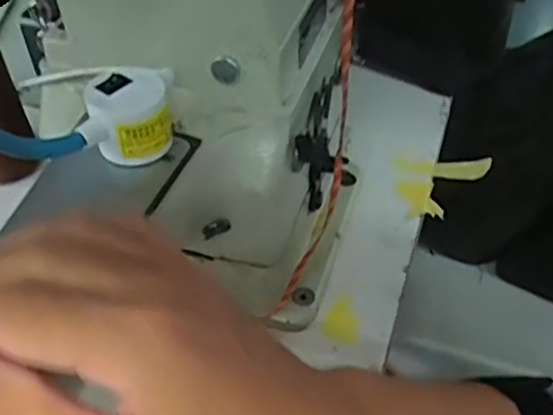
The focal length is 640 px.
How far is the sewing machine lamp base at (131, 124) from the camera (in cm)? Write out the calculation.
Edge pixels: (125, 68), (125, 167)
True size ≈ 4.7 cm
Size in the image = 167 − 68 = 99 px
Distance = focal length × true size / size in the image = 640 × 4.7 / 99 = 30.4 cm
